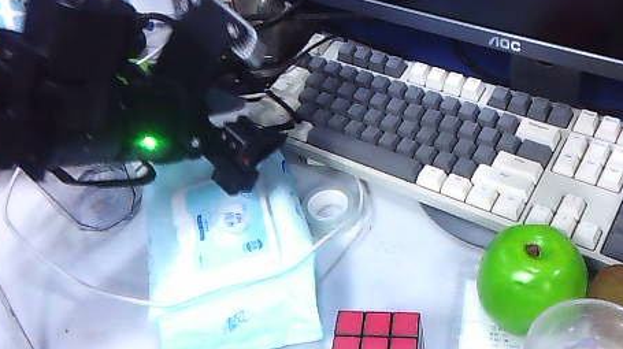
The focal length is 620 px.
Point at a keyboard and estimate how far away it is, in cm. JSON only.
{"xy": [500, 158], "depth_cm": 53.4}
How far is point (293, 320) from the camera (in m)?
0.45
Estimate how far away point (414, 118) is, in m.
0.57
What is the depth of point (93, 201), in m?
0.59
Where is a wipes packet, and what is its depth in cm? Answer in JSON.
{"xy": [236, 251], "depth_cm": 48.8}
